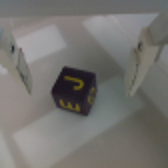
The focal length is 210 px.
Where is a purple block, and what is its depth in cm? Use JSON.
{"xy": [75, 92], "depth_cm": 20.8}
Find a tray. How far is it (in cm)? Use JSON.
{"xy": [111, 140], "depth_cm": 21.8}
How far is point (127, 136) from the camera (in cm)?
22.0
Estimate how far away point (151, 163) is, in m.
0.205
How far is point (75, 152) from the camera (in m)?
0.212
